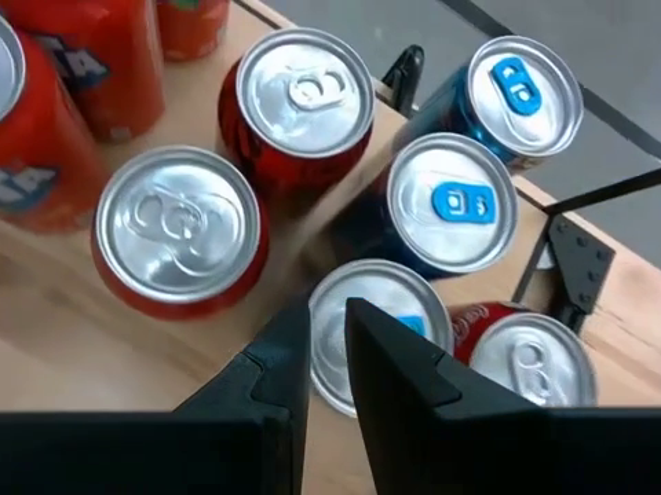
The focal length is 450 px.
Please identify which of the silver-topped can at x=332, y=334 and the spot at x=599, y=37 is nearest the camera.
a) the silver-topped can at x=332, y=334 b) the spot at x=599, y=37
a
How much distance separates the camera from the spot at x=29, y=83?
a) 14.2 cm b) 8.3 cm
a
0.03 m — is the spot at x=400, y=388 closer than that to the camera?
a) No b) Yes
a
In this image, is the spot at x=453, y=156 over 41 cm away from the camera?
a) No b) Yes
a
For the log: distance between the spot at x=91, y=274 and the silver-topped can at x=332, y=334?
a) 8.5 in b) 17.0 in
a
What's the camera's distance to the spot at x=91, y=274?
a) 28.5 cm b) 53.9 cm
a
